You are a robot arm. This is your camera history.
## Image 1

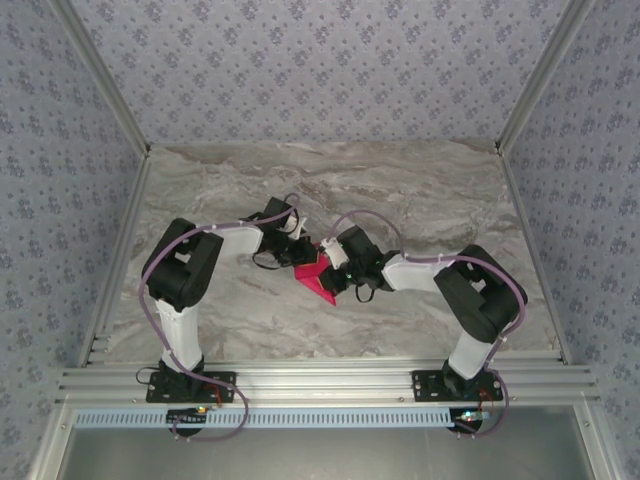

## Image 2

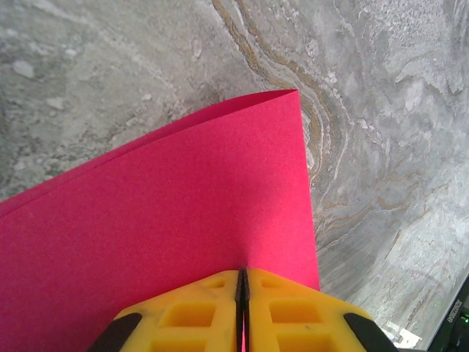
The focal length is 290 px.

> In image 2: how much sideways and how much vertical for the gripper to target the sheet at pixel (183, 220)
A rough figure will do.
2 centimeters left; 3 centimeters up
